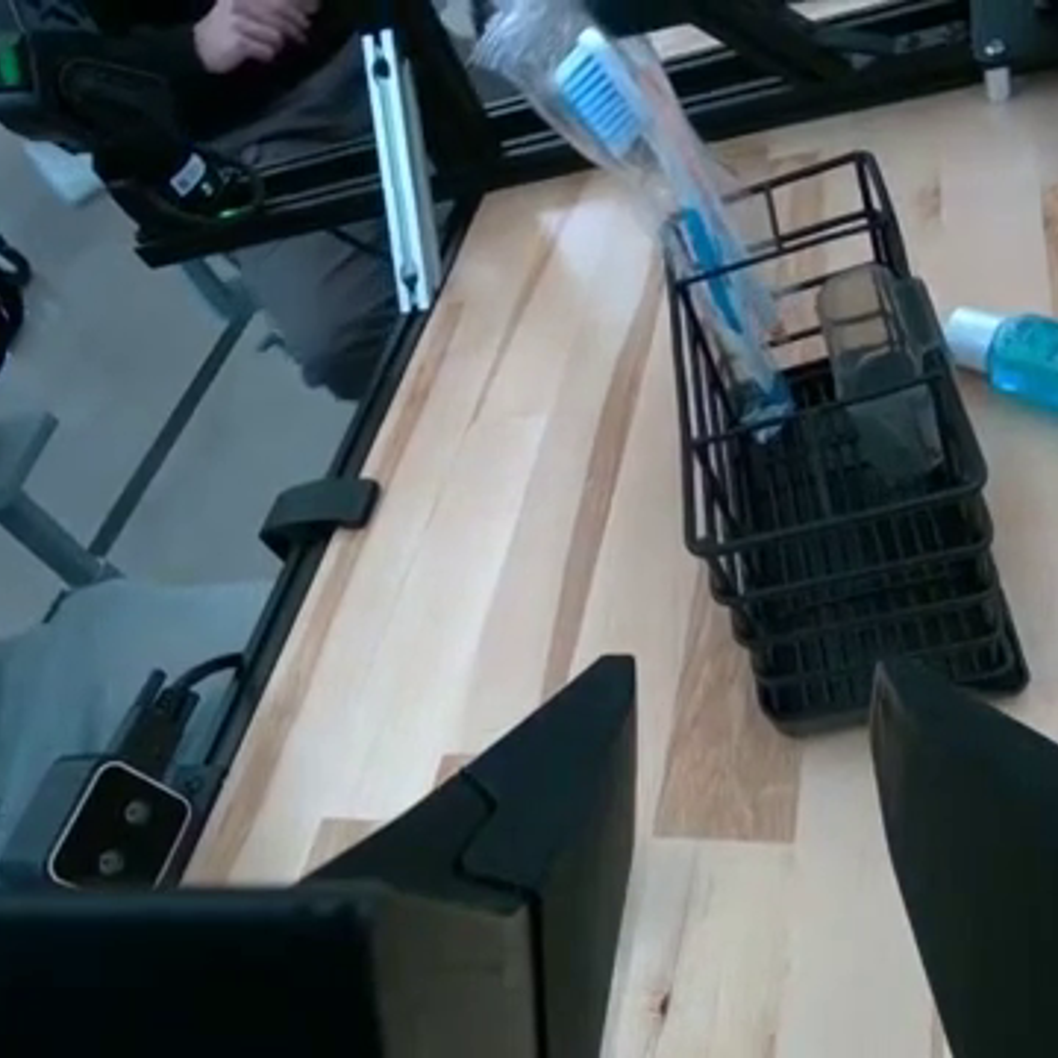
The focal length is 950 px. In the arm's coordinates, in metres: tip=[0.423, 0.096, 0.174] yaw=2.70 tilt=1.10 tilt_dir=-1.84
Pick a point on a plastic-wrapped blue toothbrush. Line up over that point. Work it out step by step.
Plastic-wrapped blue toothbrush: at (636, 163)
Spot straight below the gripper: (942, 1055)
Error right in the image ≈ -0.028 m
Error up in the image ≈ 0.184 m
Image right, in the arm's axes = (cos(yaw), sin(yaw)) = (cos(2.70), sin(2.70)) = (-0.904, 0.427)
Image up, in the arm's axes = (-sin(yaw), cos(yaw)) = (-0.427, -0.904)
Move = error right × image right + error up × image up = -0.028 × (-0.904, 0.427) + 0.184 × (-0.427, -0.904) = (-0.053, -0.178) m
New position = tip + move = (0.423, 0.096) + (-0.053, -0.178) = (0.370, -0.082) m
Distance to move = √((-0.053)² + (-0.178)²) = 0.186 m
Lined up to begin with (within 0.02 m)? 0.186 ≥ 0.02, so no
